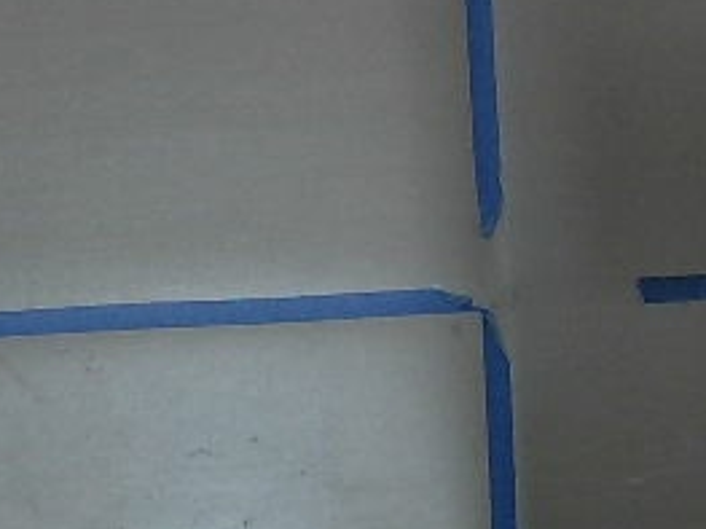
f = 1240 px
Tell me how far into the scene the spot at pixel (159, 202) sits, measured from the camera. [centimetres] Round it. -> About 49 cm
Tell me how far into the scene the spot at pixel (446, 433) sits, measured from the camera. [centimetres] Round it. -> About 48 cm
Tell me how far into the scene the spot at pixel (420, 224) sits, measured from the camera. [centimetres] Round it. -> About 48 cm
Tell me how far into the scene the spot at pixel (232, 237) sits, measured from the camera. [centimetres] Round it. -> About 49 cm
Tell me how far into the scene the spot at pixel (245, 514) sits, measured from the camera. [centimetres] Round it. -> About 49 cm
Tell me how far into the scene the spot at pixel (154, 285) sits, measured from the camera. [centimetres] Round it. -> About 49 cm
